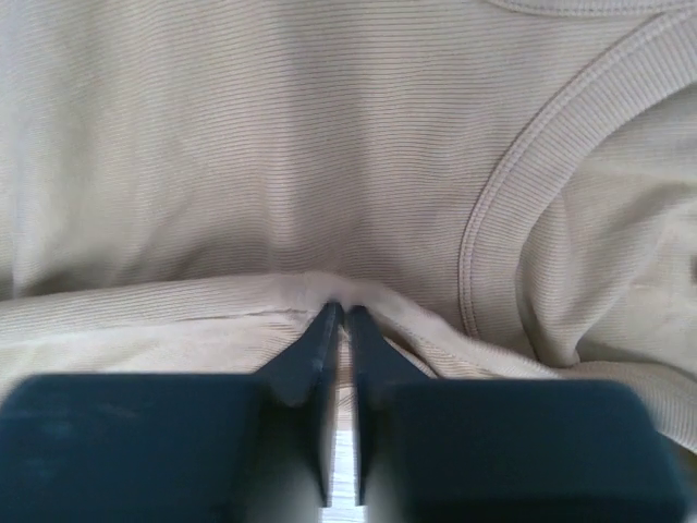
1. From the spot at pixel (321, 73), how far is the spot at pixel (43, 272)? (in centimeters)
around 15.7 centimetres
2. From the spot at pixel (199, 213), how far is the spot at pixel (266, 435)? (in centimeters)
around 16.0 centimetres
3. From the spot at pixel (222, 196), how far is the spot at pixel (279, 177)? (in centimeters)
around 2.7 centimetres
